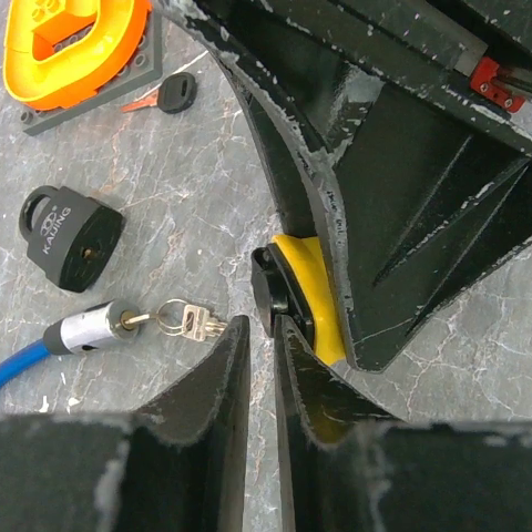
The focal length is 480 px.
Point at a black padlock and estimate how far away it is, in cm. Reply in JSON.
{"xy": [72, 237], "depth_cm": 28.1}
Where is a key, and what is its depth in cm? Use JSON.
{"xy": [173, 96], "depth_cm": 30.5}
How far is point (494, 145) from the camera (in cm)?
10.3
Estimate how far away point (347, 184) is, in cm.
10.6
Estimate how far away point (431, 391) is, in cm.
20.2
